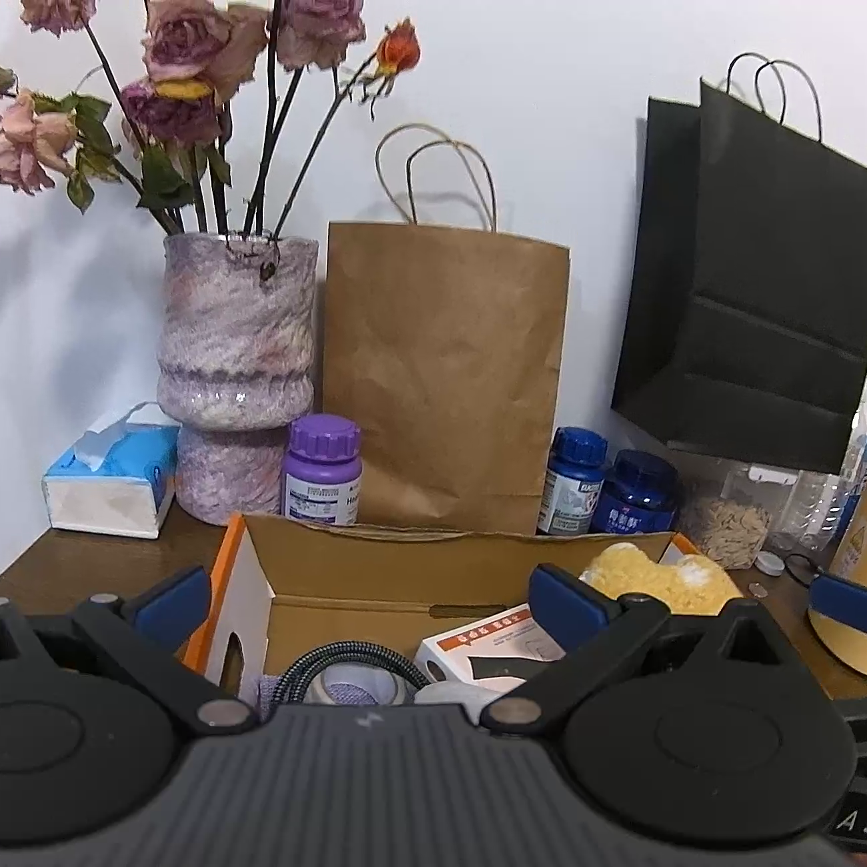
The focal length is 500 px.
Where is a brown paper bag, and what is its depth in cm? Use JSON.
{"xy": [442, 323], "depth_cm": 38.3}
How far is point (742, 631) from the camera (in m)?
0.073
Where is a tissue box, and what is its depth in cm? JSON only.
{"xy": [120, 498], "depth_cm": 36.1}
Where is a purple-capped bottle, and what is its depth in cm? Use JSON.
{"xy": [324, 467], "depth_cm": 37.4}
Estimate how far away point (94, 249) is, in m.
0.444
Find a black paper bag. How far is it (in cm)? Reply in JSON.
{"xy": [761, 230], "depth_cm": 29.6}
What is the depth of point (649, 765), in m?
0.043
